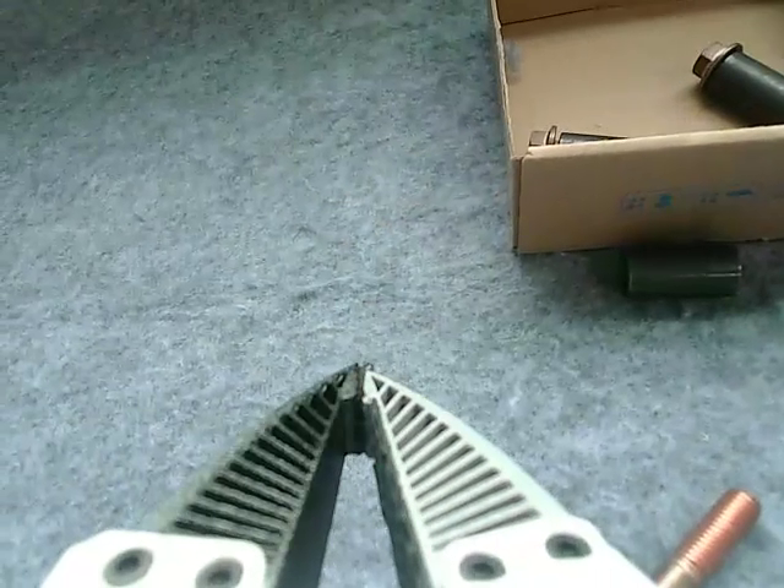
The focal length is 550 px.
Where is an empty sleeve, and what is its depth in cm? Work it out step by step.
Position in the image: (684, 272)
Opposite edges: (681, 245), (681, 297)
Span in pixels = 297 - 245 = 52 px
Physical span ≈ 1.7 cm
Depth = focal length × physical span / span in pixels = 550 × 1.7 / 52 = 18.0 cm
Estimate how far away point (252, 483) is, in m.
0.092
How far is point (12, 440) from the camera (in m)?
0.211
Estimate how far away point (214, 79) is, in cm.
31.0
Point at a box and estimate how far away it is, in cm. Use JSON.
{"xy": [638, 184], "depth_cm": 17.6}
